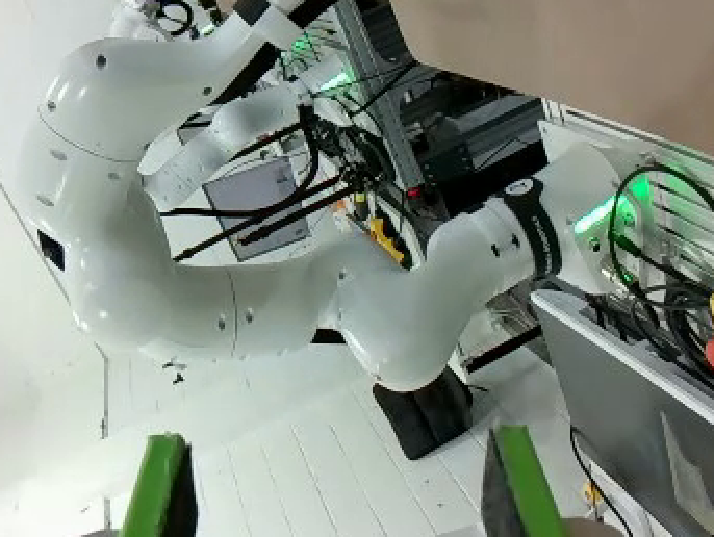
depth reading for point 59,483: 12.5 ft
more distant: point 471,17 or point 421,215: point 421,215
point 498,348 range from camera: 9.4 ft
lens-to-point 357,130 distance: 6.9 ft
